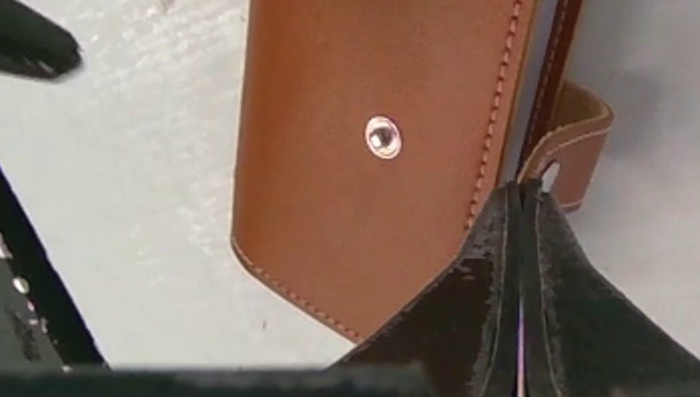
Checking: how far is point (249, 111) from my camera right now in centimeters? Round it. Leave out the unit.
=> 21
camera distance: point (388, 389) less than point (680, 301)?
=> Yes
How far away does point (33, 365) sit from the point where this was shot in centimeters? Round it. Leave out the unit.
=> 32
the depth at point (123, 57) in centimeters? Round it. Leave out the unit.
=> 25
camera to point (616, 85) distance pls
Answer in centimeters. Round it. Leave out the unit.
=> 18
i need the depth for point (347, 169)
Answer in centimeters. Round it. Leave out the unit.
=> 19
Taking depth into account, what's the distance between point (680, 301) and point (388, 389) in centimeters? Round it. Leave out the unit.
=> 18
